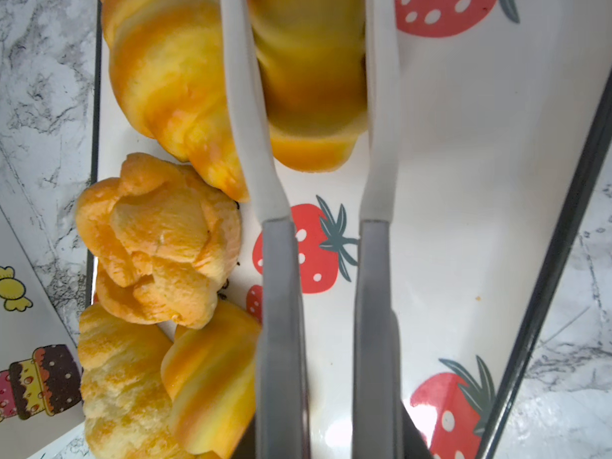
how far is it the surface at (x=233, y=328) to the surface at (x=16, y=162)
Measure in cm. Just the number.
25.6
The surface at (x=233, y=328) or the surface at (x=602, y=283), which one's closer?
surface at (x=602, y=283)
How far apart, point to point, are the surface at (x=176, y=276) and the surface at (x=601, y=256) (cm)? Just the number.
18.8
distance camera the surface at (x=601, y=256)
Measure in cm. Just the number.
12.4
